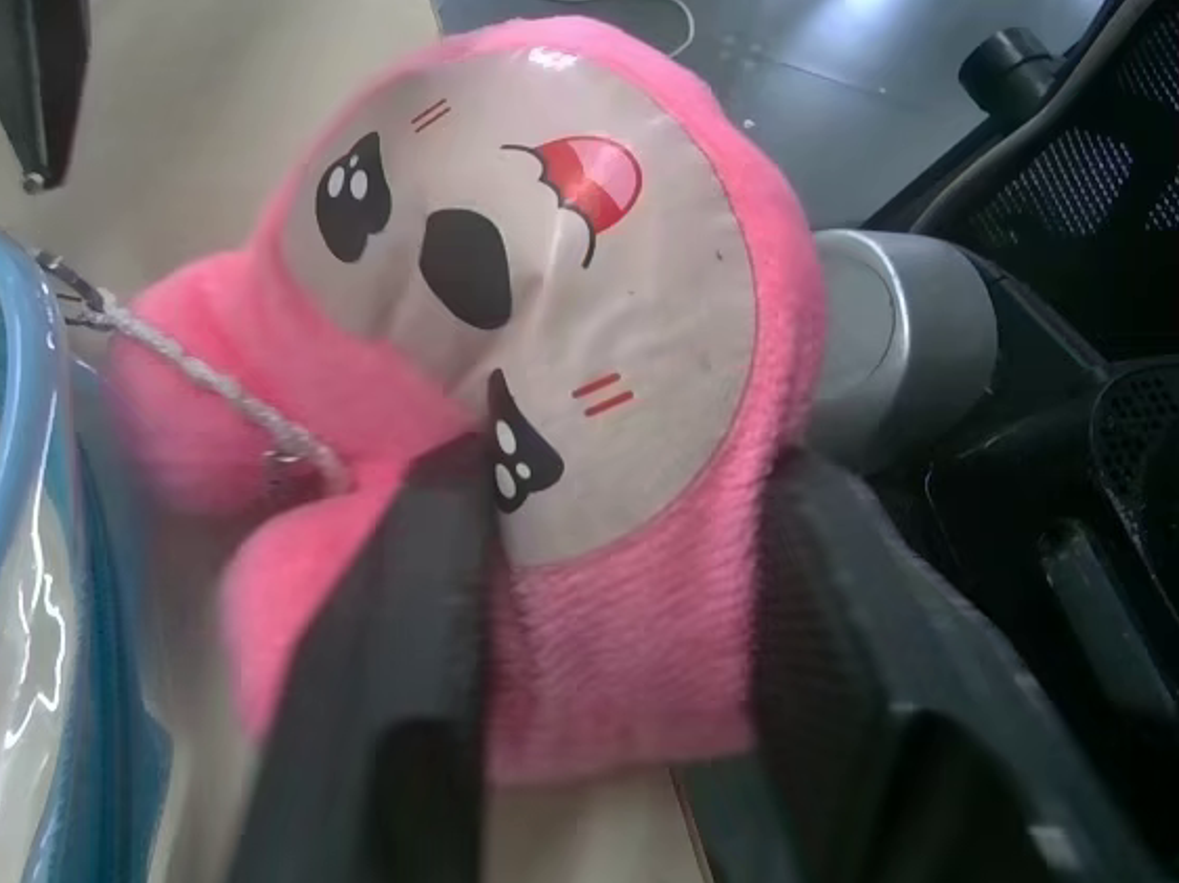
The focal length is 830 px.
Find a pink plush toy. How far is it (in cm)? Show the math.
Location: (531, 242)
Edges: (416, 56), (603, 768)
Size in the image = sqrt((603 - 416)**2 + (768 - 56)**2) = 736 px
Actual size ~ 8.6 cm
Distance from the camera = focal length * actual size / size in the image = 830 * 8.6 / 736 = 9.7 cm
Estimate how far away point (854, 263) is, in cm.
30.4
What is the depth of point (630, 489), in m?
0.079
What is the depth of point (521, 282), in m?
0.092
